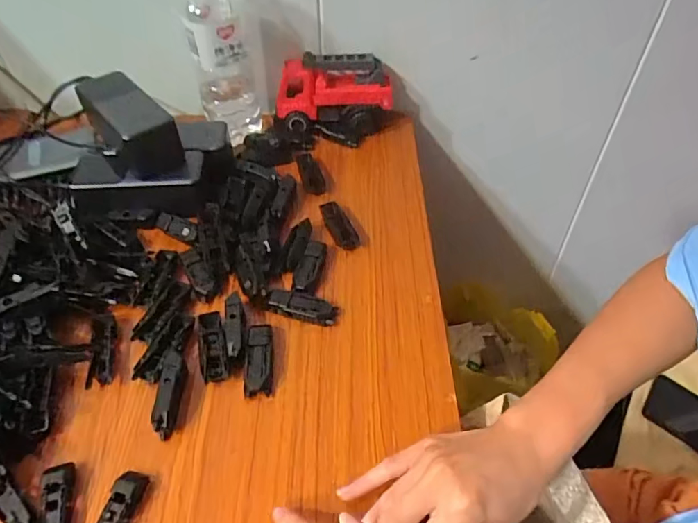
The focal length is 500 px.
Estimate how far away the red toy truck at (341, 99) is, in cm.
60.4
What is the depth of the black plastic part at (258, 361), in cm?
41.0
